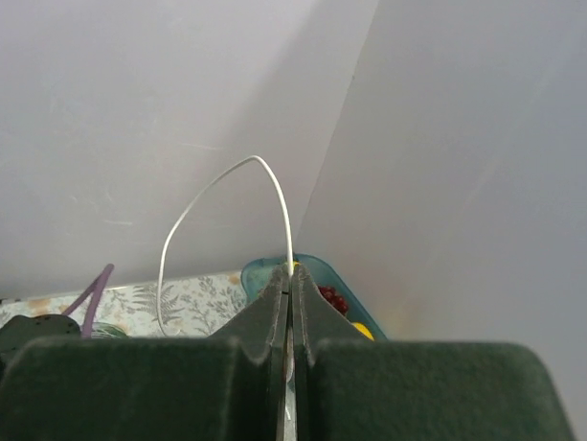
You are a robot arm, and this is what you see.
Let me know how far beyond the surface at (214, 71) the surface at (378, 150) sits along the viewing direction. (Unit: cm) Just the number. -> 10.8
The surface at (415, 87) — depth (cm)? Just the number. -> 71.8
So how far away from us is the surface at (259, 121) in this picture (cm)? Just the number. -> 80.5
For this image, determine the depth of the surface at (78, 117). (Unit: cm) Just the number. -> 63.5
